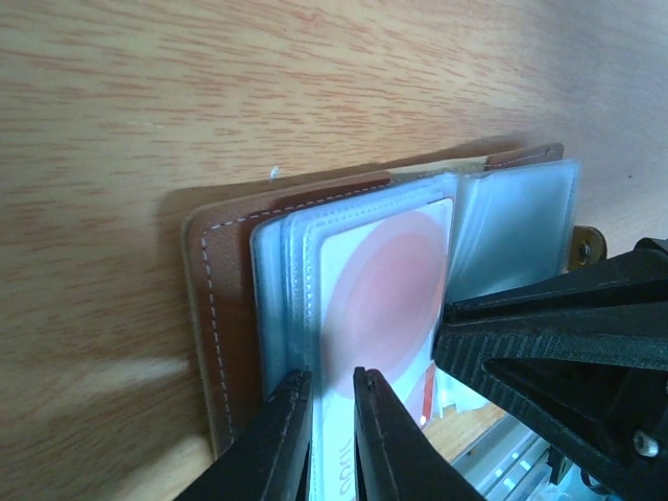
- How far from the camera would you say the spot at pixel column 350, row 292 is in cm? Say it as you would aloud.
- Ten centimetres
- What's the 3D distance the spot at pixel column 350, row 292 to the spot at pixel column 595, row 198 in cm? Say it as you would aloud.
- Twenty-two centimetres
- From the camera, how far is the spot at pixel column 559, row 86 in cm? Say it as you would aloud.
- Seventeen centimetres
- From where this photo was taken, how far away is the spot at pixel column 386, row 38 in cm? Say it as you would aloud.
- Ten centimetres
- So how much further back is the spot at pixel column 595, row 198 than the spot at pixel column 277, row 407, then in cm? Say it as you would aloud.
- Seventeen centimetres
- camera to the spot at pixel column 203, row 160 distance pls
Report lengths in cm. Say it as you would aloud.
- Eight centimetres
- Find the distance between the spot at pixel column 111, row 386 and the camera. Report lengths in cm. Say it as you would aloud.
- Eight centimetres
